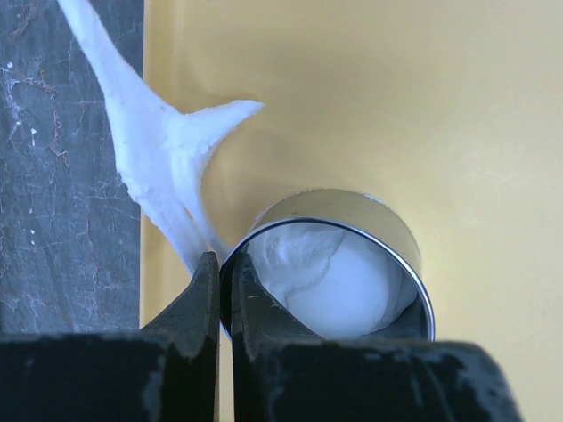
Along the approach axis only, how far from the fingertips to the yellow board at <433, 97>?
To be level with the yellow board at <433, 97>, the gripper must still advance 24 millimetres.
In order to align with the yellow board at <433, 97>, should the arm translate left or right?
The side of the gripper that the yellow board at <433, 97> is on is the right.
